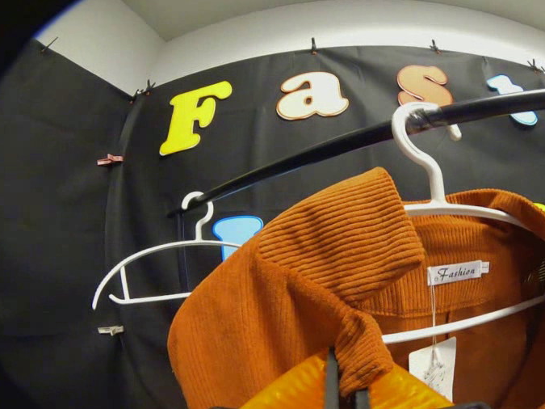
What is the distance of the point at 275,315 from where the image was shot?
136 millimetres

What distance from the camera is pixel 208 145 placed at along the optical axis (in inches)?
35.81

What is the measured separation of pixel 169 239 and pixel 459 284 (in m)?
0.893

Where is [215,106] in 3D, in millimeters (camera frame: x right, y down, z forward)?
(-248, -438, 948)

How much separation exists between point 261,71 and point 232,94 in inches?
6.39

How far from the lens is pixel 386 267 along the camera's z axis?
0.374 feet

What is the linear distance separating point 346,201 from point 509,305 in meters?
0.197

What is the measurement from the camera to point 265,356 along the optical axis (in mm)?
130

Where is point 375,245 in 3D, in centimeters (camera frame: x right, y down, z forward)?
(5.2, 2.4, 12.2)

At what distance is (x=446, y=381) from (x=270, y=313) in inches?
6.82

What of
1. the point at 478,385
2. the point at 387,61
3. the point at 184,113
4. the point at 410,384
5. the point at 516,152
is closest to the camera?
the point at 410,384

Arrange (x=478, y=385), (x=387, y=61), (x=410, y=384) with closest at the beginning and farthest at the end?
(x=410, y=384)
(x=478, y=385)
(x=387, y=61)

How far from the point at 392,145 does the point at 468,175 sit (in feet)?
0.920

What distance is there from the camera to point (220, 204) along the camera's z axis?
2.777 ft

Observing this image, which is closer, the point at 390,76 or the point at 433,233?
the point at 433,233

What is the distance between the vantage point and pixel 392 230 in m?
0.122

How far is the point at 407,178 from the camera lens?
2.278 feet

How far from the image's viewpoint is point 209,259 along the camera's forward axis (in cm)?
82.1

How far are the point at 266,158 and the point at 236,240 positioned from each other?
12.18 inches

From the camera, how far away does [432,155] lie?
693mm

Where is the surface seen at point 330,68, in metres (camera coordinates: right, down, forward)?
(0.185, -0.610, 0.866)

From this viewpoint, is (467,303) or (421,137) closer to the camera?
(467,303)

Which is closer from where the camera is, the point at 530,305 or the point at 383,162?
the point at 530,305
